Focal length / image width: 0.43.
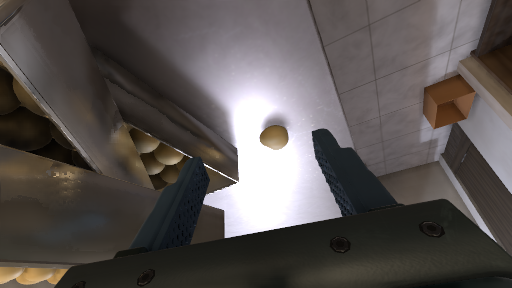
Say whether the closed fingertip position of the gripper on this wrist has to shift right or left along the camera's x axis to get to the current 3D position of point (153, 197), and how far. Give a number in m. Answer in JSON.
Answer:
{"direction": "left", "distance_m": 0.091}

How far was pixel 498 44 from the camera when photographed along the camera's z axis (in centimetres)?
121.3

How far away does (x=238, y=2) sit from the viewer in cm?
20.6

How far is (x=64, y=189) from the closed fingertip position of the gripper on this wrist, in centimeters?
13.1

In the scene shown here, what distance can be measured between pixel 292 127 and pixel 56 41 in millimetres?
290

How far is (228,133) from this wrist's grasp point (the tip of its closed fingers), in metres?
0.214

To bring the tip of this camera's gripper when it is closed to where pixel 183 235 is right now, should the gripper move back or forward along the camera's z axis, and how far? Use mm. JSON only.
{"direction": "back", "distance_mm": 46}

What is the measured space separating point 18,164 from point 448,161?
288.9 centimetres

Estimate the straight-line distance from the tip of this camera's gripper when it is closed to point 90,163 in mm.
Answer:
120

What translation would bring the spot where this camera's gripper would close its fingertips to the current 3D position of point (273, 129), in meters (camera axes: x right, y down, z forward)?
(0.025, -0.030, 0.189)

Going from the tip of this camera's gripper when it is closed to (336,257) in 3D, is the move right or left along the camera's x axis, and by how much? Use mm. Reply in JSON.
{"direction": "right", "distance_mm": 17}

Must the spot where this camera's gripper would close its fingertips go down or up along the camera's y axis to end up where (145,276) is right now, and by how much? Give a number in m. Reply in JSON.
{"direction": "down", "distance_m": 0.026}

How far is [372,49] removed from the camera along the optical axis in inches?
48.95

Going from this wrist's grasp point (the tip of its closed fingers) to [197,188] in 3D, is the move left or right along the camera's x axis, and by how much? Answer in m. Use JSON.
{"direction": "left", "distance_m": 0.035}

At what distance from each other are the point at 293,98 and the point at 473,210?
2.610 metres

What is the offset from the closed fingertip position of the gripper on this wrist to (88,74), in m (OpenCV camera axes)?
(-0.117, -0.056, 0.006)

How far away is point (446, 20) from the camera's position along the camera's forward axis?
114.2 centimetres

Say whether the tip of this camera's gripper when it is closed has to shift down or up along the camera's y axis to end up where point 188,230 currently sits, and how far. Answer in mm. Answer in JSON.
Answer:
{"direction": "down", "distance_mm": 34}

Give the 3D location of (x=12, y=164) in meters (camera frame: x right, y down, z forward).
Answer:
(-0.146, 0.012, 0.138)

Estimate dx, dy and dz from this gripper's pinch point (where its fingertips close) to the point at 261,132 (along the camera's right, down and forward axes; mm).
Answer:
(7, -26, 204)
